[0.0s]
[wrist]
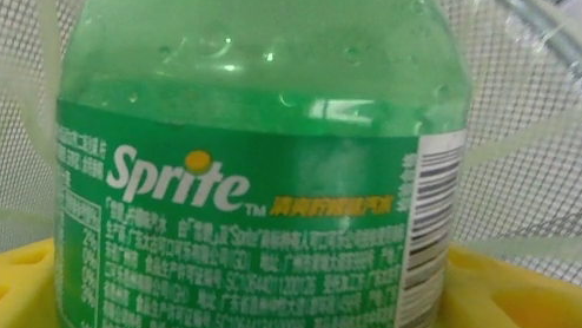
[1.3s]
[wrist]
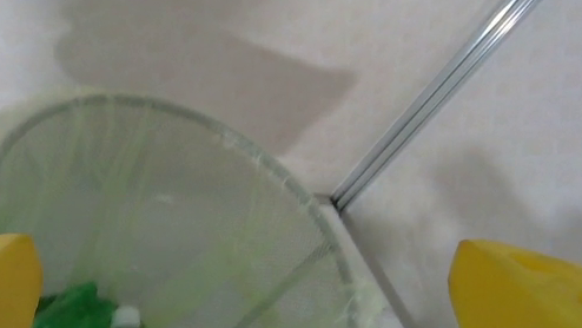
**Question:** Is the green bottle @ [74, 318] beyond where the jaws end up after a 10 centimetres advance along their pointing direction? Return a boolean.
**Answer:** true

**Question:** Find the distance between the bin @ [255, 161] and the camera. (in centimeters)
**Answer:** 41.3 centimetres

